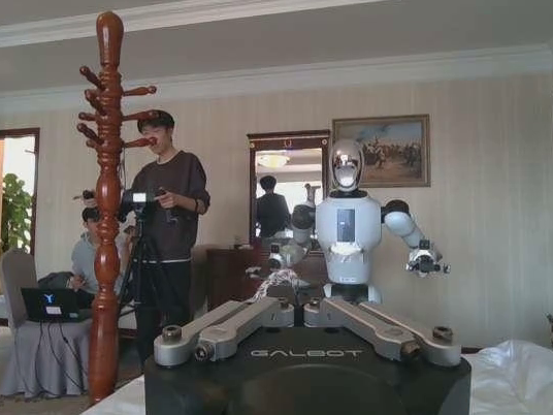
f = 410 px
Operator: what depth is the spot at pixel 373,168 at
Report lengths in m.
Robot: It's roughly 3.45 metres from the lens.
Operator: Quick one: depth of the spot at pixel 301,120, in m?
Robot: It's 3.64 metres away.
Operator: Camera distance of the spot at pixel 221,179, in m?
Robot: Maybe 3.78 metres.
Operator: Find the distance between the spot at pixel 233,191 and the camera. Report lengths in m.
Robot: Close to 3.75 metres.
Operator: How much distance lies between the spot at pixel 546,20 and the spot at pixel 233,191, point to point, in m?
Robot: Roughly 2.75 metres in a straight line.
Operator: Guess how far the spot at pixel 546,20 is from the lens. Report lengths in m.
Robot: The camera is 2.83 metres from the spot at pixel 546,20.
